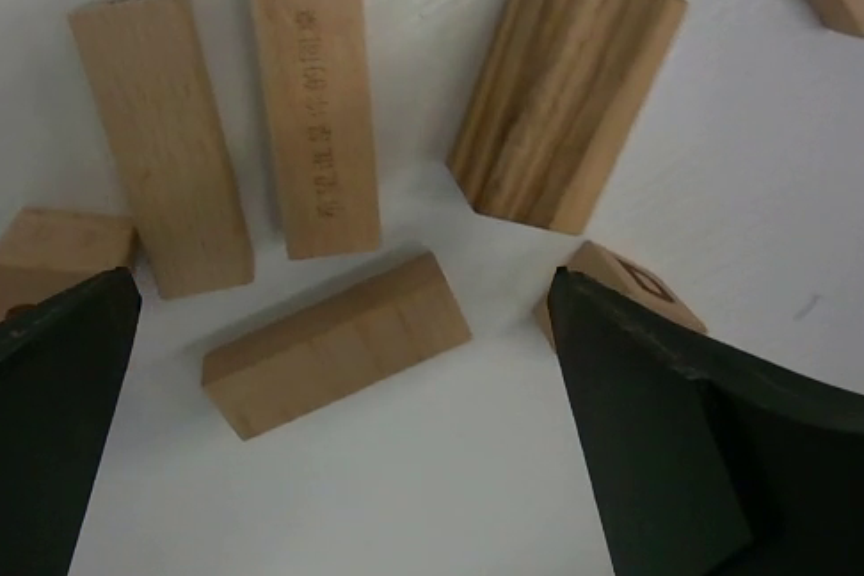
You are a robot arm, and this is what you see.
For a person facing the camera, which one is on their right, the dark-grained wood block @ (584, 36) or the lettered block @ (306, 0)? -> the lettered block
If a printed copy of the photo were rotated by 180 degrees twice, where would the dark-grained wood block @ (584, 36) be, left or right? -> right
